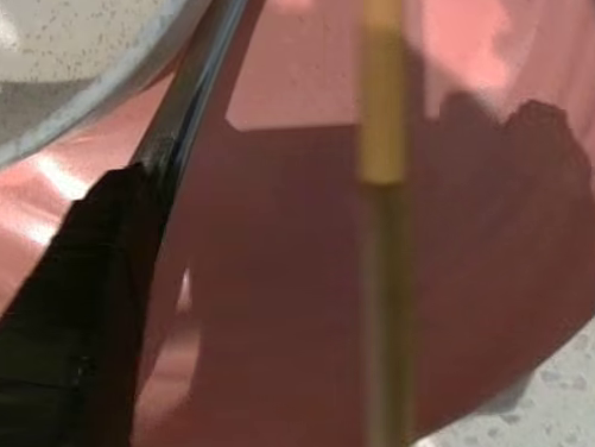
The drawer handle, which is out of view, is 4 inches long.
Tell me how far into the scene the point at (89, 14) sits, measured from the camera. Approximately 14.4 centimeters
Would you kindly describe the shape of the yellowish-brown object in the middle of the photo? It is a long, thin, straight stick.
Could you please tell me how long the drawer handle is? 4 inches
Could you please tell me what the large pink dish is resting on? On a pale speckled surface
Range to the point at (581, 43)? Approximately 14.4 centimeters
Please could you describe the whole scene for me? A large, shiny pink dish fills most of the view, with dark shadows falling across it. A cream speckled dish with a greyish rim is at the upper left, near a thin metallic rod and a dark, black object. A blurry yellowish-brown stick runs down the middle, and a pale speckled surface shows at the lower right.
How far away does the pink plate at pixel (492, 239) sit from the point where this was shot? Approximately 14.9 centimeters
